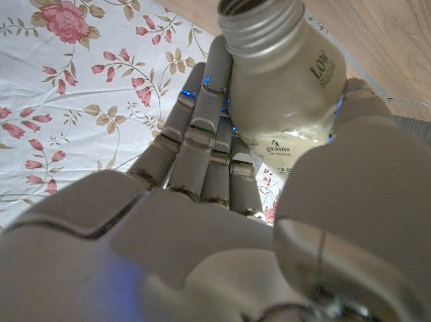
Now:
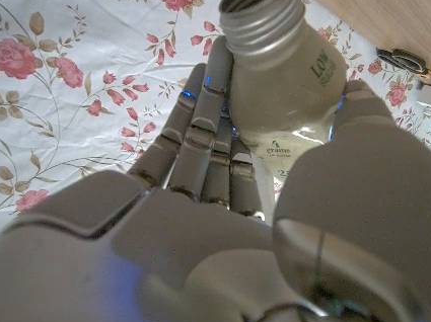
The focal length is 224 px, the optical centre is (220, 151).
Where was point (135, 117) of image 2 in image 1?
[40, 148]
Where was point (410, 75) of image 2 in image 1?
hidden
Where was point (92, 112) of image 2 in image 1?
out of view
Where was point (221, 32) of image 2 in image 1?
[122, 61]
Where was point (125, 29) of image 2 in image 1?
[16, 63]
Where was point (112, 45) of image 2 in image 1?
[2, 79]
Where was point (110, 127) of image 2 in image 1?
[10, 161]
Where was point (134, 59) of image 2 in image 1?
[31, 91]
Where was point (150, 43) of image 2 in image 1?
[47, 74]
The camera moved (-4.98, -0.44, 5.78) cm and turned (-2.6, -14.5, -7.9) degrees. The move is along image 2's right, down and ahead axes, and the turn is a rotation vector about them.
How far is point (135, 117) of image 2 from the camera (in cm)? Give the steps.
In image 1: (40, 148)
Lens distortion: small
Without the rotation = (40, 148) rotated by (2.6, 14.5, 7.9) degrees = (121, 121)
Disparity in x = 121 - 135 = -14 px
Pixels from centre = 121 - 220 = -99 px
Depth = (focal length * move right - pixels from centre * move ahead) / disparity = (224 * (-4.98) - (-99) * 5.78) / (-14) = (-1115.52 - (-572.22)) / (-14) = -543.3 / (-14) = 38.8 cm
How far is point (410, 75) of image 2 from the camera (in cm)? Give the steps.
In image 1: hidden, so can't triangulate
Depth by eye ~ 57.4 cm
